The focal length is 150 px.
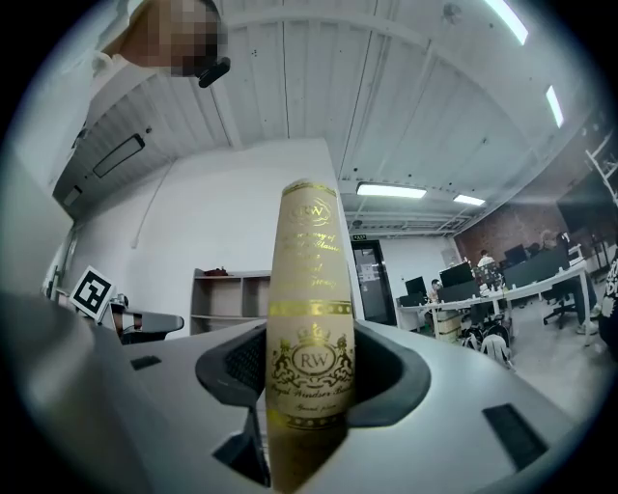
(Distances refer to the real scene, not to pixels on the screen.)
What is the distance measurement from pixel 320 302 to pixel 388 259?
4345 millimetres

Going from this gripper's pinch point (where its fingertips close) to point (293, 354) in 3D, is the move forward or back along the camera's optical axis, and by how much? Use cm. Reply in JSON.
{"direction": "back", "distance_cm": 3.6}

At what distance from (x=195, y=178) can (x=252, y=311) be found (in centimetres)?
145.0

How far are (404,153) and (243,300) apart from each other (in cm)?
254.9

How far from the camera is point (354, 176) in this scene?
210.4 cm

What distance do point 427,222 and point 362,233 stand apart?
1974 millimetres

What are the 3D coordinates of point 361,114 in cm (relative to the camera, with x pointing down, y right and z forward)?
(-147.4, 56.2, 124.4)

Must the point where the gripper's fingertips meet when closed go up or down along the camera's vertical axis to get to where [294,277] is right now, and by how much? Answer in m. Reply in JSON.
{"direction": "up", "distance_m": 0.035}

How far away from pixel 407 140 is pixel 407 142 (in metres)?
0.034

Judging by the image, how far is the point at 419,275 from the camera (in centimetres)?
362.2

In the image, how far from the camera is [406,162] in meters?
1.824

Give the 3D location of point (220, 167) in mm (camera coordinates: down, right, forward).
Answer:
(-820, -931, 1257)

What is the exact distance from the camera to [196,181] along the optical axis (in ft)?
3.861

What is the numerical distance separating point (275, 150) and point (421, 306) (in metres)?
3.625

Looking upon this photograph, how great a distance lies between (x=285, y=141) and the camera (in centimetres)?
145.3

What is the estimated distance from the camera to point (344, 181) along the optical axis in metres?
2.195

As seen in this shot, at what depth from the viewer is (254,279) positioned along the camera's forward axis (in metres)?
0.783

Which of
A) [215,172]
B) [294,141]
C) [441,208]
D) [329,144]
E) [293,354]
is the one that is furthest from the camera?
[441,208]

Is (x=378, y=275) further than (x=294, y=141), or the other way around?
(x=378, y=275)

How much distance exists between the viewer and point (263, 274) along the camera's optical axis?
0.738m

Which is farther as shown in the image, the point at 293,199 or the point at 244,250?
the point at 244,250

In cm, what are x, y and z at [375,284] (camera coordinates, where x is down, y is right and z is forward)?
(99.3, 169.8, 362.7)

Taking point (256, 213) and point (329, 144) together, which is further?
point (329, 144)

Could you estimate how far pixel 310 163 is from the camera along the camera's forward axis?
1293 mm

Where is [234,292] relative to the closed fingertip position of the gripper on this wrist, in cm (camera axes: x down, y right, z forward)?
(23.1, -46.5, 71.0)

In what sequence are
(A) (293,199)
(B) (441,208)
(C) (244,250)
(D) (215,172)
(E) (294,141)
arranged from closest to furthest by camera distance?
(A) (293,199) → (C) (244,250) → (D) (215,172) → (E) (294,141) → (B) (441,208)

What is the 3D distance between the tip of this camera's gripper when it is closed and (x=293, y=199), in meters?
0.089
